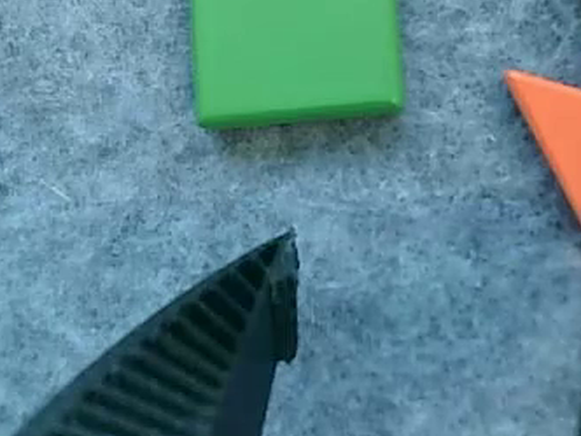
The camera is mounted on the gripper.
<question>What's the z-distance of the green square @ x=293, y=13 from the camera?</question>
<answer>5 inches</answer>
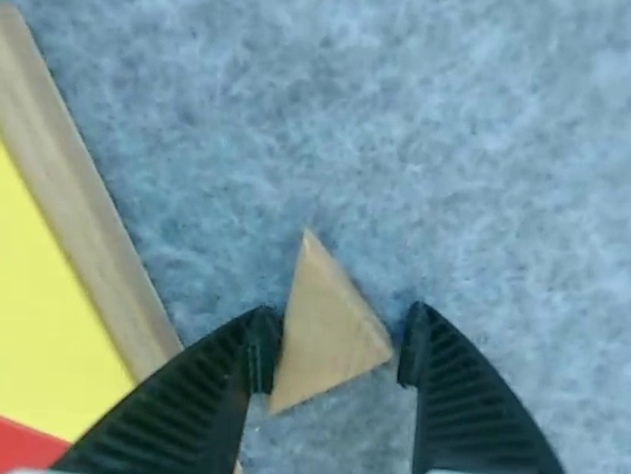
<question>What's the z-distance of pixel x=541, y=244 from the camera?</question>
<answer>4 inches</answer>
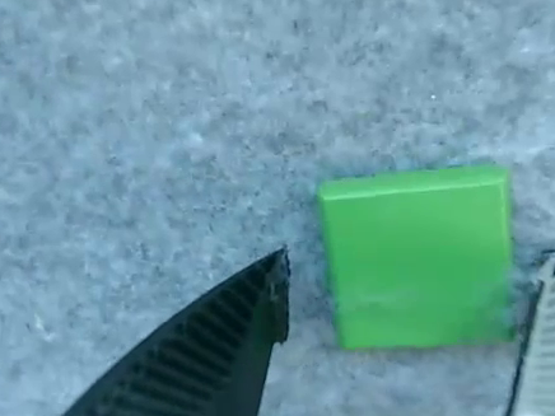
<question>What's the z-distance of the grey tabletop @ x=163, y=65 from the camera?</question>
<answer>4 inches</answer>
